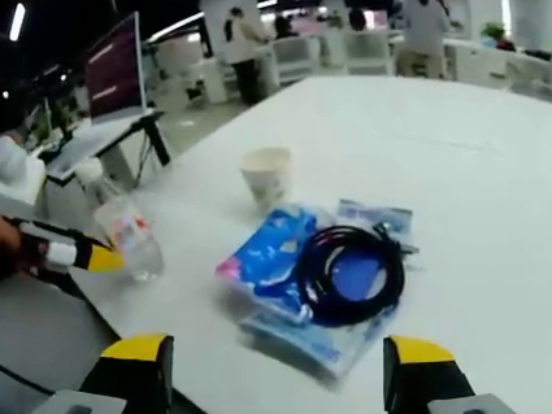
Query: As a shutter curtain closes across the frame starting from the left, which is hidden last, the bottle at [112, 208] or the cup?
1) the cup
2) the bottle
Result: 1
Query: Where, right or left, would the bottle at [112, 208] be in a left-right mirrored copy of the picture?
1) right
2) left
Result: 1
